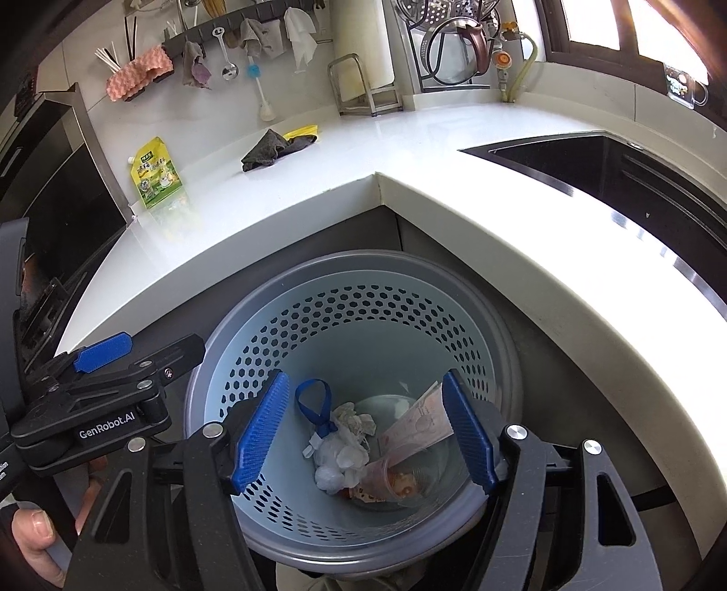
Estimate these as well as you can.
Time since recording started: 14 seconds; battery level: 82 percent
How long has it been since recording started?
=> It has been 14 seconds since recording started.
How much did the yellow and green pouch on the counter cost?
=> Can't tell from the photo
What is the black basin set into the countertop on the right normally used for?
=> Washing dishes and food
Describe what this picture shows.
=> A gripper with blue-padded fingers is held over a round perforated bin containing some trash, beside a white kitchen counter with a sink and hanging utensils.
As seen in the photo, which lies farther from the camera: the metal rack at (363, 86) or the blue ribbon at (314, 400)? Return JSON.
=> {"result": "metal rack"}
